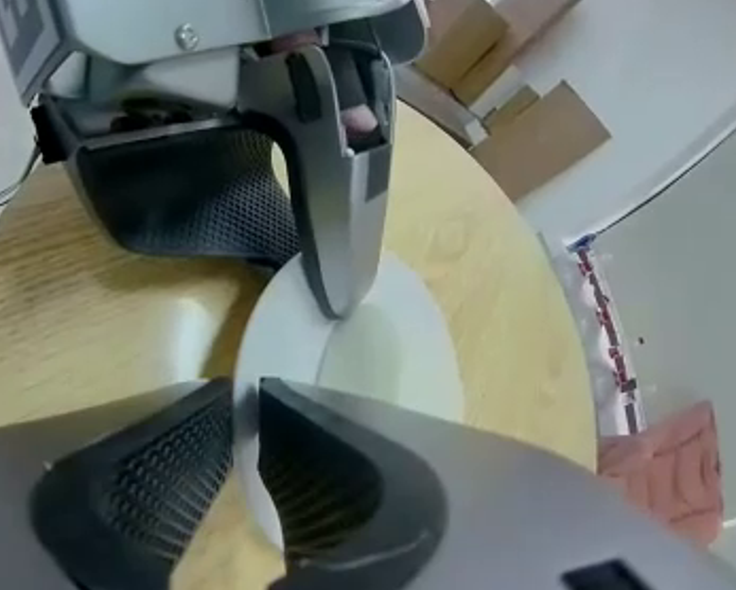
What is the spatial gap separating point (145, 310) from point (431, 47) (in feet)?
8.993

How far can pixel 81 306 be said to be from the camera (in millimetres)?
87

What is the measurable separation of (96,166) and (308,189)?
80mm

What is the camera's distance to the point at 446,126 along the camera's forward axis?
2.238 meters

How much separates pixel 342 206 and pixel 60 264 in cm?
11.3

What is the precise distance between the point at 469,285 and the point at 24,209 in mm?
295

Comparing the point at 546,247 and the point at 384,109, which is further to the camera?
the point at 546,247

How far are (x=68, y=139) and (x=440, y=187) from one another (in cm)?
30.2

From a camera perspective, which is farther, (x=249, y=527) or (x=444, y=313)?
(x=444, y=313)

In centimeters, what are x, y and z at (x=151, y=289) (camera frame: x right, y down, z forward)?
(-8.4, 0.1, 10.8)

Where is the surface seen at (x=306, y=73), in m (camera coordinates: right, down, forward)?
(-0.017, -0.076, 0.094)

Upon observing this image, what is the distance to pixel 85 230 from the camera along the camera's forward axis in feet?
0.304

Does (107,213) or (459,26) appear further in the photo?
(459,26)

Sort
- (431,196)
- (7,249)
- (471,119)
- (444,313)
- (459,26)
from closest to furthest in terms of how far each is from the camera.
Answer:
1. (7,249)
2. (444,313)
3. (431,196)
4. (459,26)
5. (471,119)

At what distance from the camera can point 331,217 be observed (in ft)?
0.402

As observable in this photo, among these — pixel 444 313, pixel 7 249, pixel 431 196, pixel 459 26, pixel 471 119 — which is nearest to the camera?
pixel 7 249

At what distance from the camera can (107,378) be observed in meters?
0.088

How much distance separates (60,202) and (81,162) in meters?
0.031

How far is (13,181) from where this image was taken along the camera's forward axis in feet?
2.157

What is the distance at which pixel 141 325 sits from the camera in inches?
3.99

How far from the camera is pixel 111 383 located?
0.089 meters

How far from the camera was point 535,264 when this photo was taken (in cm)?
41.6

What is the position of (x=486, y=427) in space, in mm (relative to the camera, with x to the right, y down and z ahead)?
(83, 90, 229)
